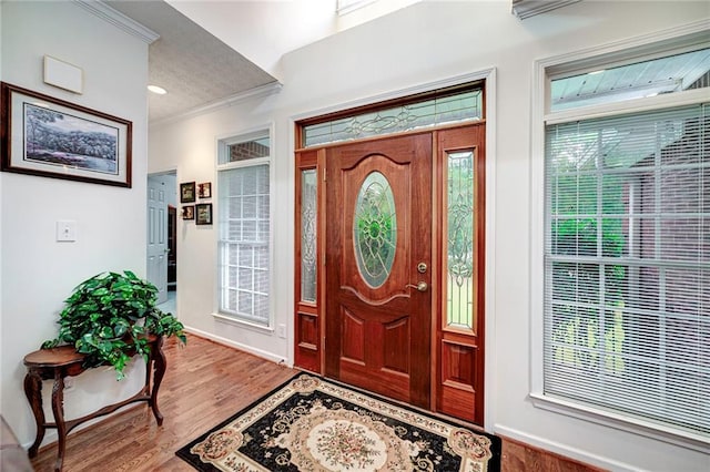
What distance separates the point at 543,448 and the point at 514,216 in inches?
55.4

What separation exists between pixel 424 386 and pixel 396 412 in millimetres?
271

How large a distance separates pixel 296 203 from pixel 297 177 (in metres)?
0.24

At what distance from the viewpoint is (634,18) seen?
1.51 metres

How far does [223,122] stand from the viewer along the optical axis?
10.3ft

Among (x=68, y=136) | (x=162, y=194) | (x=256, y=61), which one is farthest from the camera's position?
(x=162, y=194)

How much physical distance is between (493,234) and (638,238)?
72 centimetres

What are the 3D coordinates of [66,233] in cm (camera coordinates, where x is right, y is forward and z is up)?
(-180, 175, 2)

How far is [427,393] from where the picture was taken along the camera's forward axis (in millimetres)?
2053

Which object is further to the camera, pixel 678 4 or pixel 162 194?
pixel 162 194

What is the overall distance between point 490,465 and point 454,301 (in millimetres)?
924

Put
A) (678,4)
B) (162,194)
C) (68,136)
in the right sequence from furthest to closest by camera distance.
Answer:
1. (162,194)
2. (68,136)
3. (678,4)

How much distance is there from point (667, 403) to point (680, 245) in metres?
0.84

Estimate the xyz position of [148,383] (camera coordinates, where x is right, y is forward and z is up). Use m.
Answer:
(-1.46, 1.99, -1.04)

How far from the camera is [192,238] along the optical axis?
136 inches

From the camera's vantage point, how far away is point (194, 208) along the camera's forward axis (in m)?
3.40

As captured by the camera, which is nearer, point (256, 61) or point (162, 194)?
point (256, 61)

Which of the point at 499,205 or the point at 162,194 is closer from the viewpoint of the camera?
the point at 499,205

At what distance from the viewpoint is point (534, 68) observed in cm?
171

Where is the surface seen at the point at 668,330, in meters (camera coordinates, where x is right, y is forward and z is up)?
(1.65, 1.48, -0.50)

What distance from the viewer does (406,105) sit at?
2.19 meters

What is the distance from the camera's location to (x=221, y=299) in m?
3.25

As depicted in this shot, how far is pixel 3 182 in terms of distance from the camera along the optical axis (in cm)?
153
